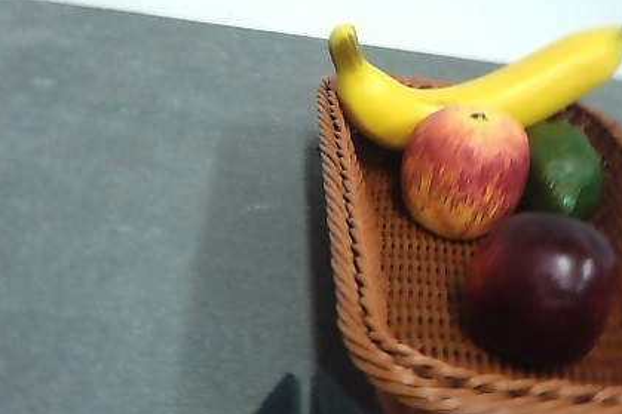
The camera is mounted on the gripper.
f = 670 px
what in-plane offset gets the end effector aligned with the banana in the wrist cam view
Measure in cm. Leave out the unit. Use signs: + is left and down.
(-13.9, -0.8)
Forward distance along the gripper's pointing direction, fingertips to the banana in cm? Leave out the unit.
31.4
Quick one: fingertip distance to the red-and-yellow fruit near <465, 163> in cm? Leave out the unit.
25.0
